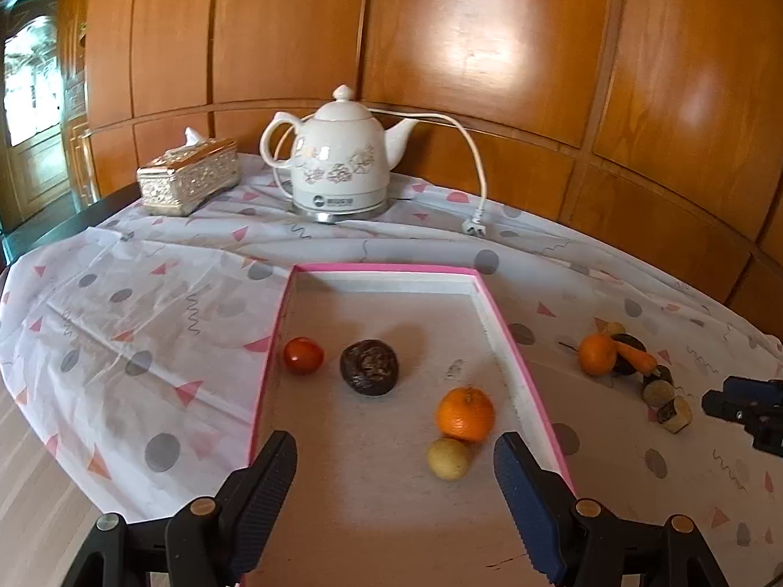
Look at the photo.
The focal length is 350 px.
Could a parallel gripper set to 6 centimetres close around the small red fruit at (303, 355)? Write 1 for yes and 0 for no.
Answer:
1
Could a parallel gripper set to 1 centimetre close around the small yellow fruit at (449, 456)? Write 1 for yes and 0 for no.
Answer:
0
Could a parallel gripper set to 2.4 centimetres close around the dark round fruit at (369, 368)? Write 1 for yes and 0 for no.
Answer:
0
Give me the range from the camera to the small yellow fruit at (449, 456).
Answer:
20.4 centimetres
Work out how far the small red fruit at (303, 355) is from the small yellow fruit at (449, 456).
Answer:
12.7 centimetres
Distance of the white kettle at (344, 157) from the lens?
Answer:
42.0 centimetres
